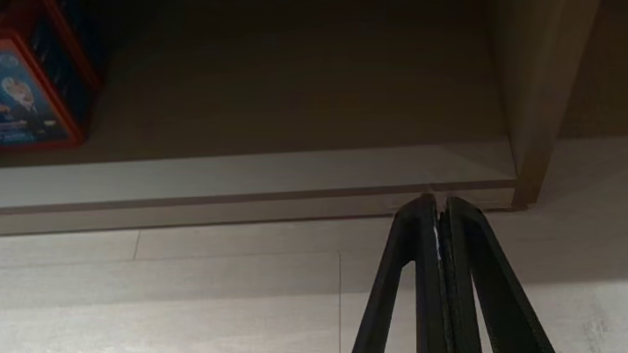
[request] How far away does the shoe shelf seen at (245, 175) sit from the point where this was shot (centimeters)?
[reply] 84.5 cm
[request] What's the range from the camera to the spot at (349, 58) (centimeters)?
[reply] 96.1 cm
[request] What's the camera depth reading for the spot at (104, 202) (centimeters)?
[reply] 85.2 cm
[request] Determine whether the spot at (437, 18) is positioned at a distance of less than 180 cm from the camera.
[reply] Yes
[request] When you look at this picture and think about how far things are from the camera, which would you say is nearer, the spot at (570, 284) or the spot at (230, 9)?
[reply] The spot at (570, 284)
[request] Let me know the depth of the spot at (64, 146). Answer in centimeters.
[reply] 91.7 cm
